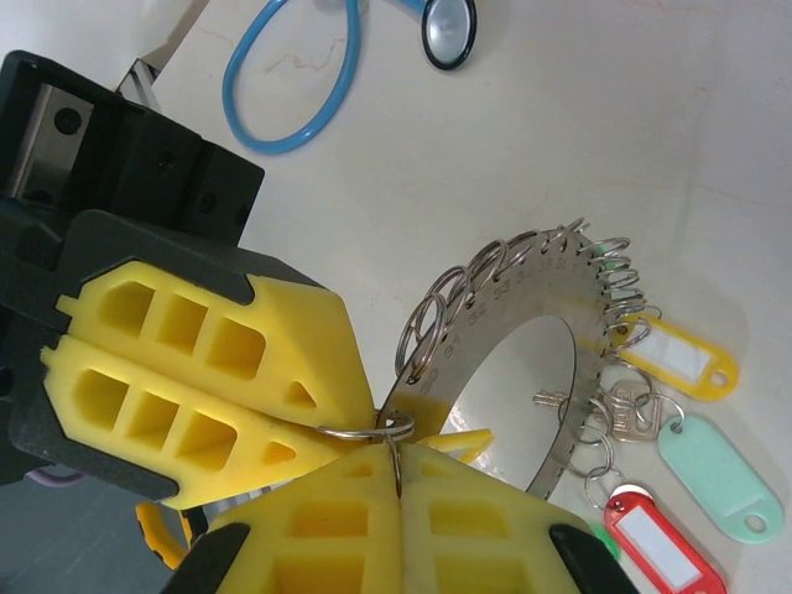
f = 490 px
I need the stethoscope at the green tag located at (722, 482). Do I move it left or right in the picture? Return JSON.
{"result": "right"}

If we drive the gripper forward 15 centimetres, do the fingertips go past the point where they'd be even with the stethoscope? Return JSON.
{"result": false}

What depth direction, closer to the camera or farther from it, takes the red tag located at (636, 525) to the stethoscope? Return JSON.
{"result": "farther"}

